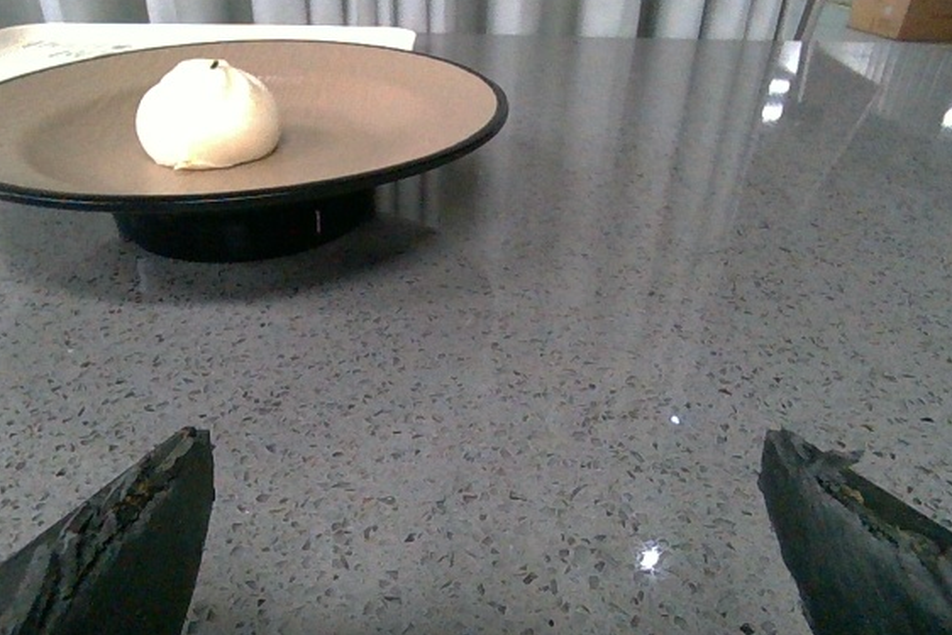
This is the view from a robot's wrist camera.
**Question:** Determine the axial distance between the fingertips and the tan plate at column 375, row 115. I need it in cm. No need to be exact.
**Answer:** 25 centimeters

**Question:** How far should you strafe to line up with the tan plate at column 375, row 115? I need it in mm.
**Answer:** left 30 millimeters

